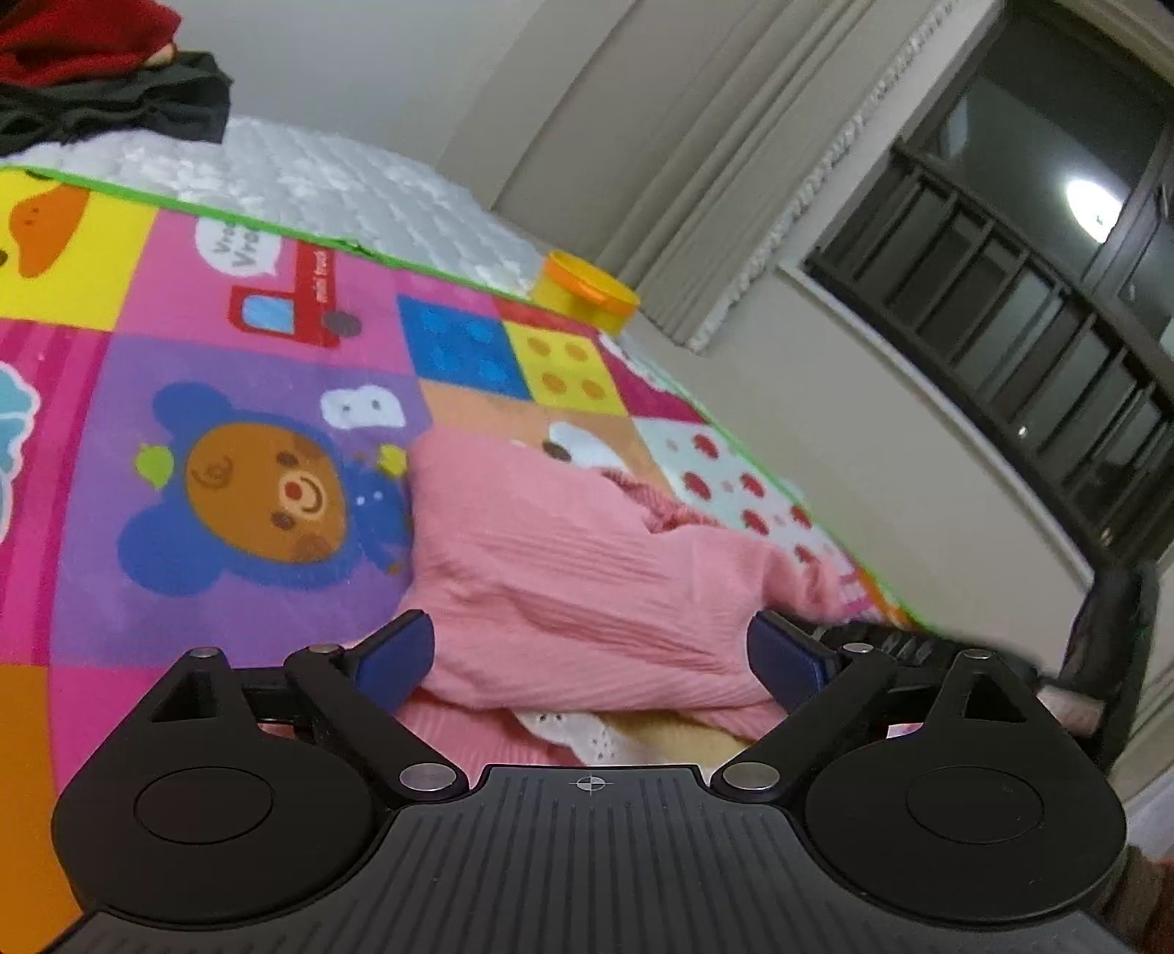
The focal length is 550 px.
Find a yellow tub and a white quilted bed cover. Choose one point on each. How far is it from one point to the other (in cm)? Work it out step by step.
Yellow tub: at (577, 289), depth: about 56.5 cm
White quilted bed cover: at (320, 183), depth: about 55.5 cm
Gap in the image plane: about 36.6 cm
Depth gap = 56.5 - 55.5 = 1.0 cm
Distance = sqrt(gap in the image plane^2 + depth gap^2) = sqrt(36.6^2 + 1.0^2) = 36.6 cm
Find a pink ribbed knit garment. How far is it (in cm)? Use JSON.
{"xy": [569, 588], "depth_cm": 20.5}
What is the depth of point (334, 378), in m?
0.290
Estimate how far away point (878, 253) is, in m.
1.349
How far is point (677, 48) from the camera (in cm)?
116.7
